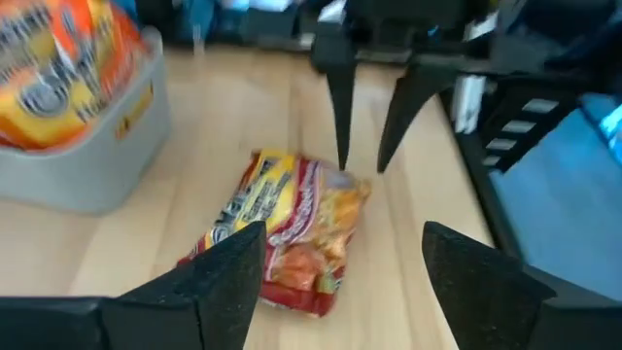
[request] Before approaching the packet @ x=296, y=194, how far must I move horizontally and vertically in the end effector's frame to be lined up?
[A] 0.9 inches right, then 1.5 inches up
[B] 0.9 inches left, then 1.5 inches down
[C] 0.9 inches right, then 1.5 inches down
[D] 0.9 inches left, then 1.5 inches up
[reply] B
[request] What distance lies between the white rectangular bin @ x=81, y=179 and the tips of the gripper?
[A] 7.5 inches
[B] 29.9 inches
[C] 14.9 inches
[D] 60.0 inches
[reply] A
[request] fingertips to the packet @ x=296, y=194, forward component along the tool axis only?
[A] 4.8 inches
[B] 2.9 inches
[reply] A
